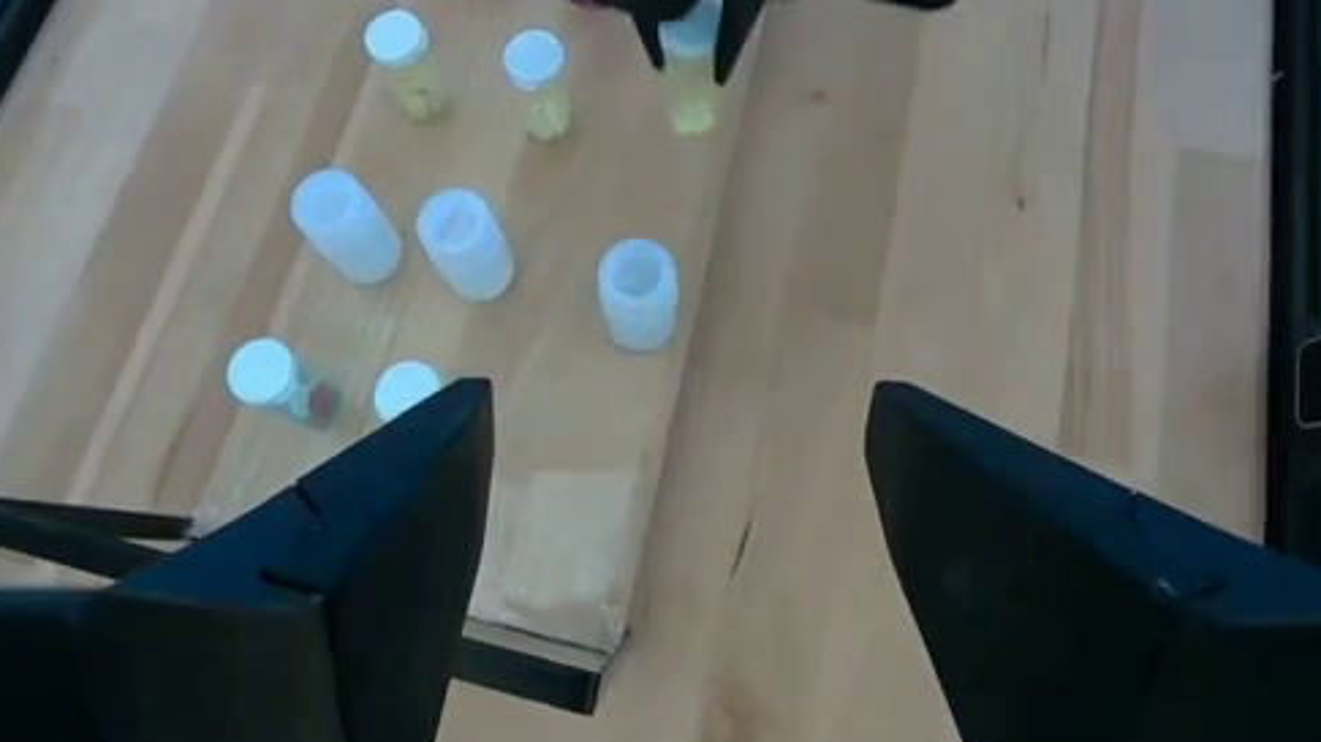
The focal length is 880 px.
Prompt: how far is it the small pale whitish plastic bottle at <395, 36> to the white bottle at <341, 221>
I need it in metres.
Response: Roughly 0.091 m.

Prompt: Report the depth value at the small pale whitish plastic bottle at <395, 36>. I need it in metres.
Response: That's 0.397 m.

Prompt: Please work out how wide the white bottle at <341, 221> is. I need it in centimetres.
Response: Around 3.3 cm across.

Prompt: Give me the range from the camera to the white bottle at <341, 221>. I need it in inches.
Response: It's about 14.6 in away.

